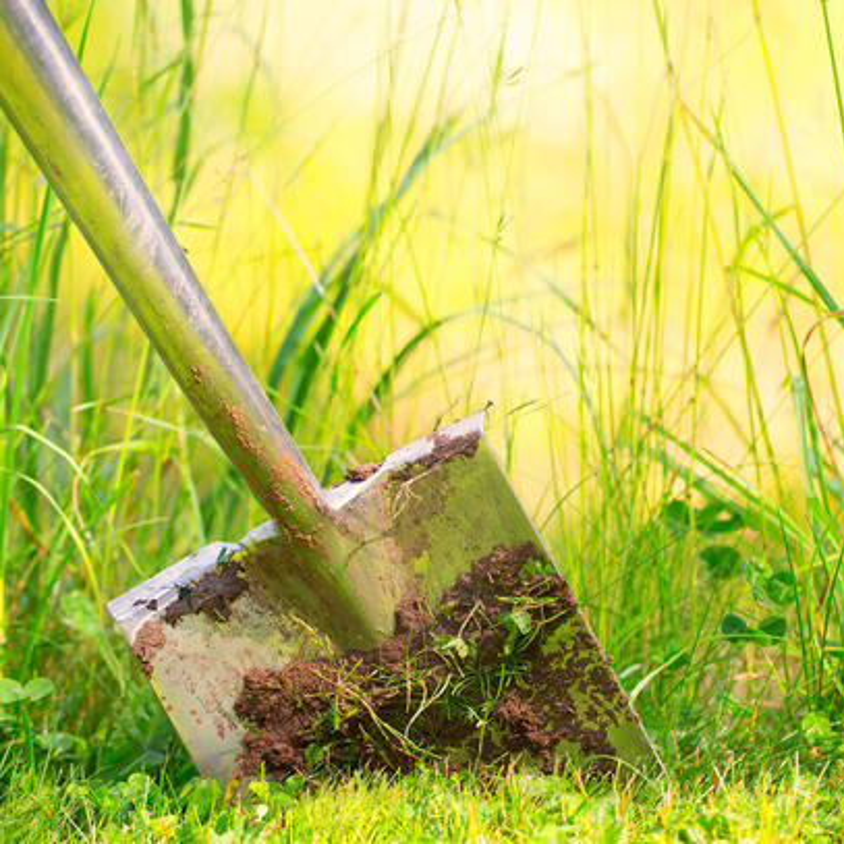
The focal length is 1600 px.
Quick one: depth of the metal shovel blade at column 432, row 627?
(A) 0.357 m
(B) 0.704 m
(C) 0.181 m
(D) 1.388 m

B

